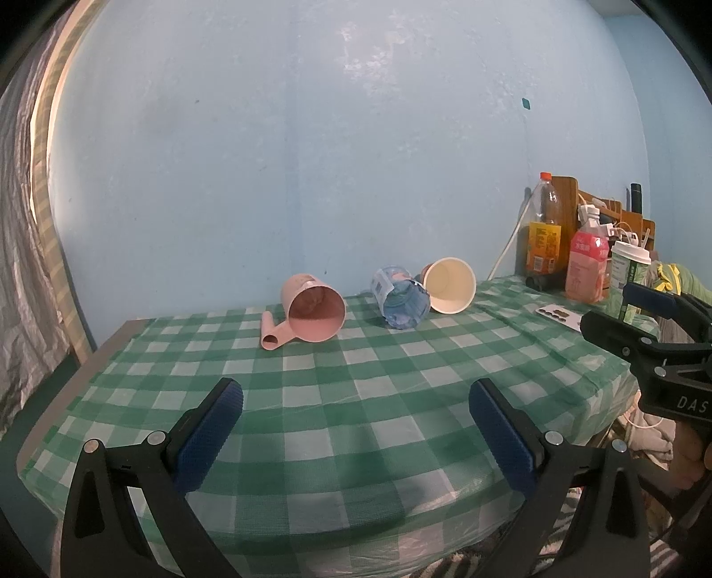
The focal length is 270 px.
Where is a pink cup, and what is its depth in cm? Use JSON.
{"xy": [315, 310], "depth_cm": 40.8}
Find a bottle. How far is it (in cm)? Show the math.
Position in the image: (401, 298)
Opposite edges: (381, 313), (415, 280)
Size in pixels = sqrt((415 - 381)^2 + (313 - 280)^2) = 47 px
Physical size ≈ 6.2 cm
Distance from the camera = focal length * physical size / size in pixels = 270 * 6.2 / 47 = 35.6 cm
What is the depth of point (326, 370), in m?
0.279
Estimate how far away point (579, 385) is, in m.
0.206
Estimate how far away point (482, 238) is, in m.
0.547
